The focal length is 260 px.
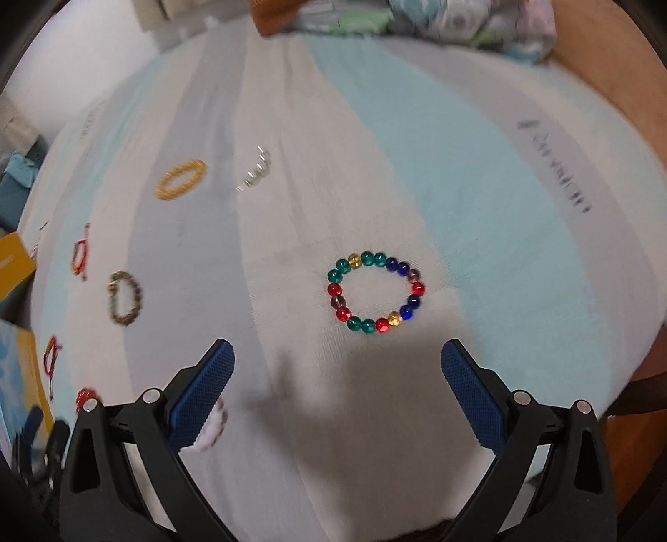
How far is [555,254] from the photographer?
176mm

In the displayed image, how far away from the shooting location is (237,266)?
210 mm

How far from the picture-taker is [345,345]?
7.03 inches

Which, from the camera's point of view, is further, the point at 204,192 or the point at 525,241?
the point at 204,192

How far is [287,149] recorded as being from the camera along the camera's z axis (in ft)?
0.840

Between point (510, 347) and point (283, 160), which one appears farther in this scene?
point (283, 160)

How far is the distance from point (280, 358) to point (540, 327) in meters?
0.210

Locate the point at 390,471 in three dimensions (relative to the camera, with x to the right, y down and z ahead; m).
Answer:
(0.037, 0.146, 0.145)

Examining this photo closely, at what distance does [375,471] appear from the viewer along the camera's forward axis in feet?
0.479

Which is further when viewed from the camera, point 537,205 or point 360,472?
point 537,205

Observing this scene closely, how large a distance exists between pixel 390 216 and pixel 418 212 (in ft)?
0.081

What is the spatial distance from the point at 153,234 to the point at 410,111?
335 millimetres

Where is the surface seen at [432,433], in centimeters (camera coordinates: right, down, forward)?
(6.6, 11.6, 15.2)

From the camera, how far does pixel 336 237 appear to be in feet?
0.684

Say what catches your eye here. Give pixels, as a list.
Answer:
- multicoloured bead bracelet (375, 292)

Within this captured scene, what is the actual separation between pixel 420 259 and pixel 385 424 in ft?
0.412

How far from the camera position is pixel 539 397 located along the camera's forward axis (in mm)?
144

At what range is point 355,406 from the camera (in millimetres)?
163
